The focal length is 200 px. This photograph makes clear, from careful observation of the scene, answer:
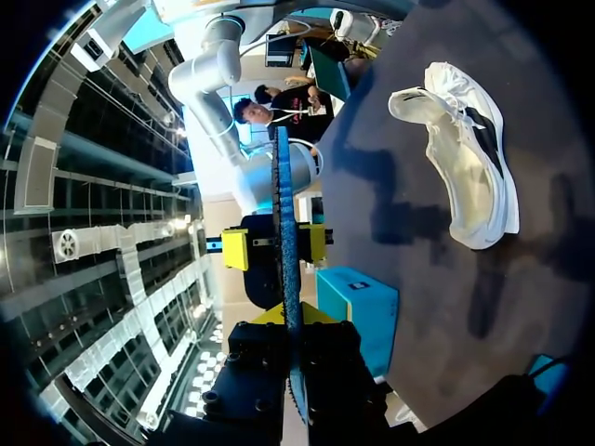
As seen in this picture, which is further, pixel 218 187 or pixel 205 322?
pixel 205 322

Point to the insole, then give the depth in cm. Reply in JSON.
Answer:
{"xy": [284, 204], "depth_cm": 8.1}

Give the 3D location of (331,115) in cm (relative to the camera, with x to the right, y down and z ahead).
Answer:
(25.1, -78.7, 121.0)

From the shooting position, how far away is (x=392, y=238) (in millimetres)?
469

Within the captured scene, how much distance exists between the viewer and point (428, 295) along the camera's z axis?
0.331 metres

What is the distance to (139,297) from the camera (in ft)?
10.452

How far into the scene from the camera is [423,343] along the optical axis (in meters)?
0.321

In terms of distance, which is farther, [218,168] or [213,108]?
[218,168]

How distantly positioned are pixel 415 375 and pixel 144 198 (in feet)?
19.883

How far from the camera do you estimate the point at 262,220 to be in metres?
0.219

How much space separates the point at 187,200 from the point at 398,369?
7.015 meters

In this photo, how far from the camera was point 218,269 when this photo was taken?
250.5 centimetres

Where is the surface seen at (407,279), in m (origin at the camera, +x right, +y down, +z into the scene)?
(0.268, 0.124, 0.406)

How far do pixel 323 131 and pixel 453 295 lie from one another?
131.8 centimetres

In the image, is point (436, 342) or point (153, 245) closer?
point (436, 342)

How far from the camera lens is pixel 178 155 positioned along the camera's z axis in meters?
5.481

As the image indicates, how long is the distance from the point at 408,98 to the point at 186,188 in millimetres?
7035

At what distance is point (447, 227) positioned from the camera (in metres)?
0.280
